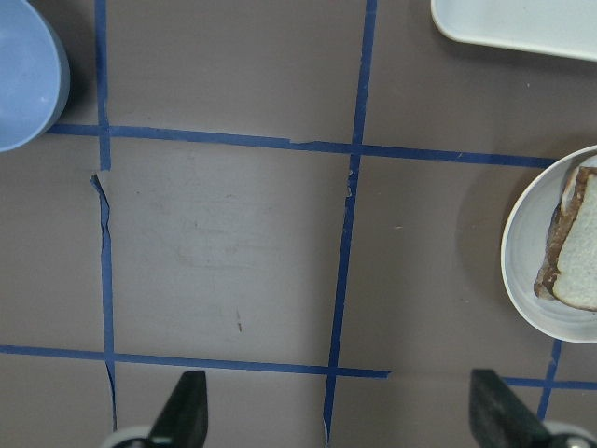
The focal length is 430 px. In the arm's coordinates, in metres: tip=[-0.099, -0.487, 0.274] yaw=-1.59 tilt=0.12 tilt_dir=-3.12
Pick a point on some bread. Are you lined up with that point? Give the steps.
Bread: at (566, 277)
Where the gripper would land: (312, 220)
Gap right in the image: about 0.250 m
Gap up in the image: about -0.055 m
Image right, in the arm's axes = (cos(yaw), sin(yaw)) = (cos(-1.59), sin(-1.59)) = (-0.019, -1.000)
Image up, in the arm's axes = (-sin(yaw), cos(yaw)) = (1.000, -0.019)
Move = gap right * image right + gap up * image up = 0.250 * (-0.019, -1.000) + (-0.055) * (1.000, -0.019) = (-0.060, -0.249) m
Goal = tip + move = (-0.099, -0.487) + (-0.060, -0.249) = (-0.159, -0.736) m
Distance to move = sqrt((-0.060)^2 + (-0.249)^2) = 0.256 m
Lined up (within 0.02 m)? 0.256 >= 0.02, so no
